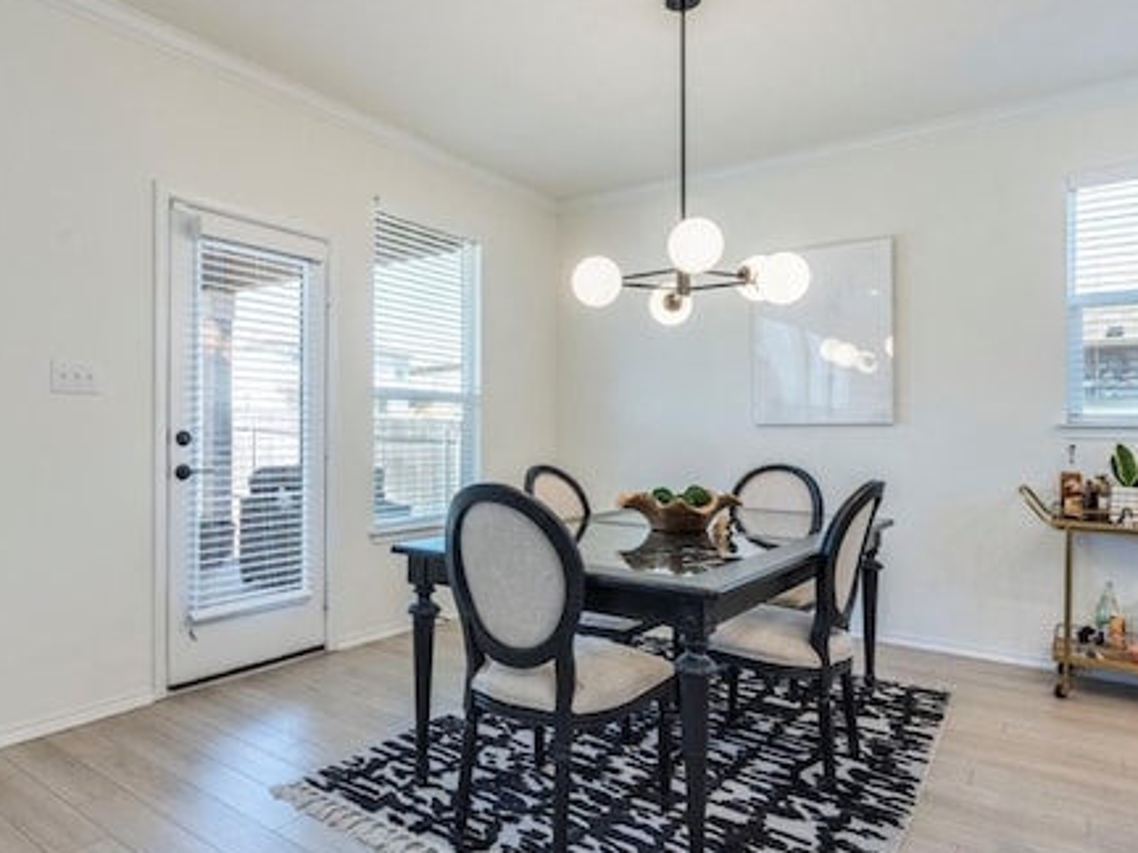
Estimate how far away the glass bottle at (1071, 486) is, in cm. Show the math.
Edges: (1071, 444), (1071, 519)
Actual span: about 32.9 cm
Apparent span = 519 - 444 = 75 px
Focal length: about 760 px
Distance from the camera = focal length * actual span / apparent span = 760 * 32.9 / 75 = 333.4 cm
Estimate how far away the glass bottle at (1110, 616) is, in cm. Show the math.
Edges: (1107, 580), (1109, 645)
Actual span: about 28.5 cm
Apparent span = sqrt((1109 - 1107)^2 + (645 - 580)^2) = 65 px
Distance from the camera = focal length * actual span / apparent span = 760 * 28.5 / 65 = 333.2 cm
